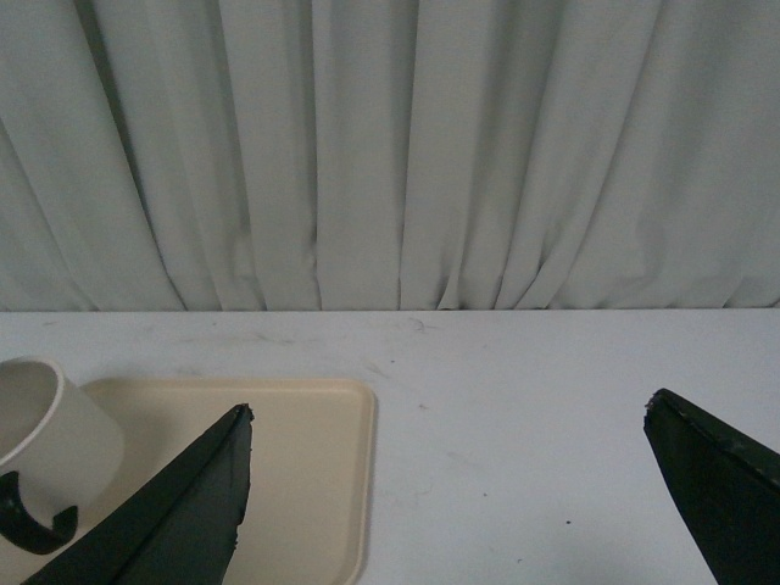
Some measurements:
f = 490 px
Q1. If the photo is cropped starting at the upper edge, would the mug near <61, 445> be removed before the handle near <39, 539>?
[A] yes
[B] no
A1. [A] yes

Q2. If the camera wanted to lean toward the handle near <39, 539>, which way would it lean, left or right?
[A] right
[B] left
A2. [B] left

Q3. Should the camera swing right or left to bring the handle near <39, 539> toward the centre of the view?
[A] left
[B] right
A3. [A] left

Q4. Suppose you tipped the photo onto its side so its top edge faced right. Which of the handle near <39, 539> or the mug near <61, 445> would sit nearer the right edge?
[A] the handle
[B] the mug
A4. [B] the mug

